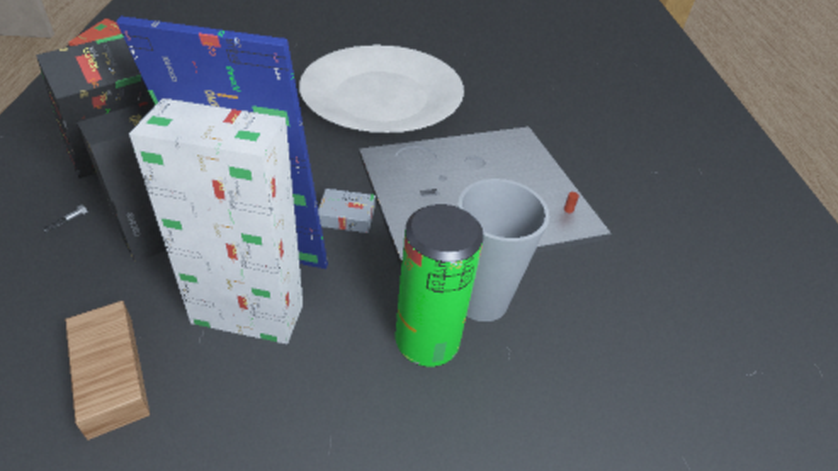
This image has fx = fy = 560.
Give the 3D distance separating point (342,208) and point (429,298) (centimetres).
19
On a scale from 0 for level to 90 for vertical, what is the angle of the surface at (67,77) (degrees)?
40
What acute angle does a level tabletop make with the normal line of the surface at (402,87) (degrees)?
90
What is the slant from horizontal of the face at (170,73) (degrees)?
78
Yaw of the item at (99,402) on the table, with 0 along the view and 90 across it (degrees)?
34
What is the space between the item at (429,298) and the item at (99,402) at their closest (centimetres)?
19
